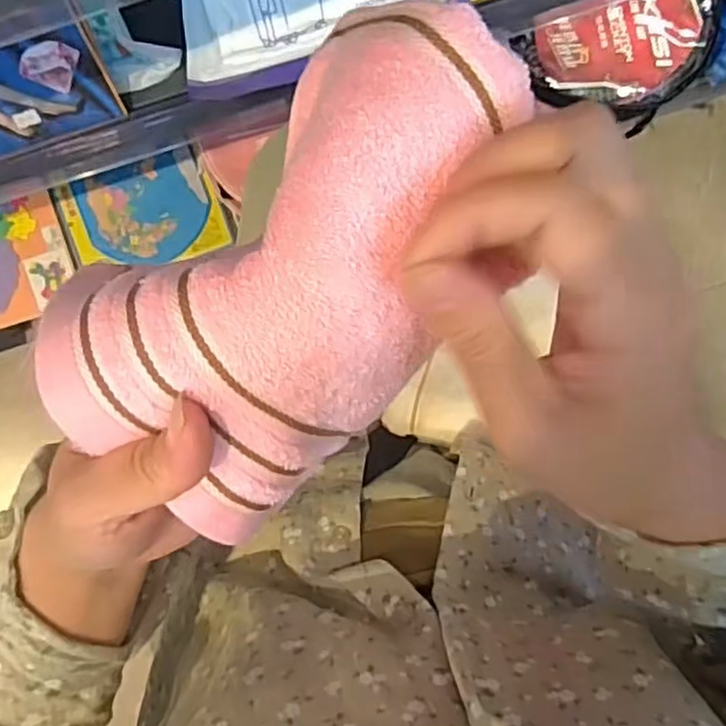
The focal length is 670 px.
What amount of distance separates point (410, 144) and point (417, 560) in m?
0.287

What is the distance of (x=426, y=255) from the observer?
16.2 cm

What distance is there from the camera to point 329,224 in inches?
6.71

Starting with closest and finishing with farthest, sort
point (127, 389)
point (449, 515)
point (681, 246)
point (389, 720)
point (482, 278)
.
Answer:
point (482, 278), point (127, 389), point (389, 720), point (449, 515), point (681, 246)

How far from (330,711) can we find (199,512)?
4.77 inches

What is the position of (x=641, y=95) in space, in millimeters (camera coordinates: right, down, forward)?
(379, -364, 907)

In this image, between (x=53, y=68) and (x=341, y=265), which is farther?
(x=53, y=68)

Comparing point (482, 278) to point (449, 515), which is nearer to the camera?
point (482, 278)

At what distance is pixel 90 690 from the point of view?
0.311 meters

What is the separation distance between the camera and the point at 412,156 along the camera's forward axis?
171mm

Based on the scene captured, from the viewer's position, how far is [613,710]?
27.8cm

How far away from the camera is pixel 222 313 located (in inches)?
6.97

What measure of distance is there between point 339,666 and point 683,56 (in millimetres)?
918

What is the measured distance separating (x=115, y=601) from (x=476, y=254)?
22.3 cm

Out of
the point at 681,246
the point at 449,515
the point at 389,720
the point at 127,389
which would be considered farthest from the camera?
the point at 681,246

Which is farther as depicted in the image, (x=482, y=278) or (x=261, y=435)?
(x=261, y=435)

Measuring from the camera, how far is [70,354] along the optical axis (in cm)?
19.4

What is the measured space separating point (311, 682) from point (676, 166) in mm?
1112

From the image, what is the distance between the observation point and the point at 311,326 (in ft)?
0.576

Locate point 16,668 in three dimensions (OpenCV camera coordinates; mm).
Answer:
(-147, 129, 283)

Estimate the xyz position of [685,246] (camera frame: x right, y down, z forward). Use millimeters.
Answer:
(543, -196, 1123)

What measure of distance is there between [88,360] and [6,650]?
166 mm

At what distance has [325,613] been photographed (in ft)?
1.142
